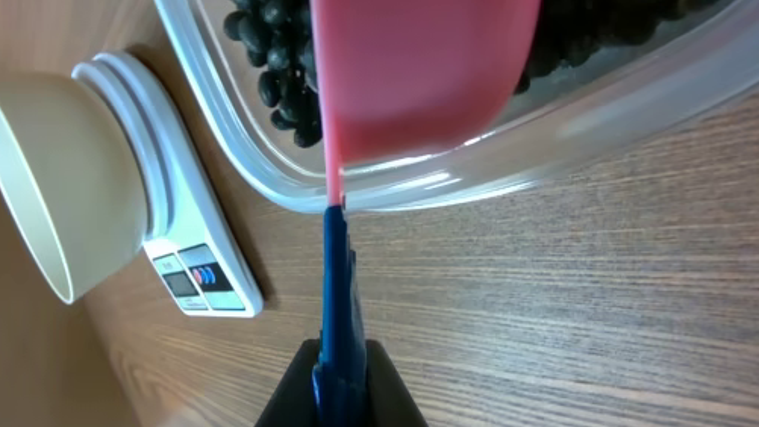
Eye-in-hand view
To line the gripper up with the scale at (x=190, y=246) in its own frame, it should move 11 cm left and 12 cm down.
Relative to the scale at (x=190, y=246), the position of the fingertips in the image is lower.
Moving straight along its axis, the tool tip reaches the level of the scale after 23 cm.
